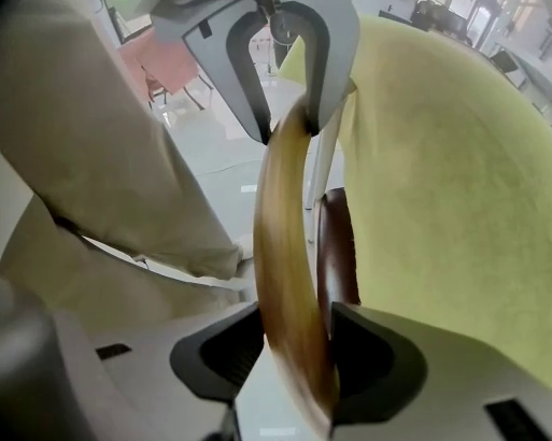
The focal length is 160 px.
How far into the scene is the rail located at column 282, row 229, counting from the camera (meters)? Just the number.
0.090
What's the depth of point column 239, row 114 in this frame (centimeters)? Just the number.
11.0
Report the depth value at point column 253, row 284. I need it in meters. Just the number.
0.735
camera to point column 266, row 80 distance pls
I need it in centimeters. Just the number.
162.8
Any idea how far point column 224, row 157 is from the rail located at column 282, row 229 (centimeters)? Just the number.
120.4
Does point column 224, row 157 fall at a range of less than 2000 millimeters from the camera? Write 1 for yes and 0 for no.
1
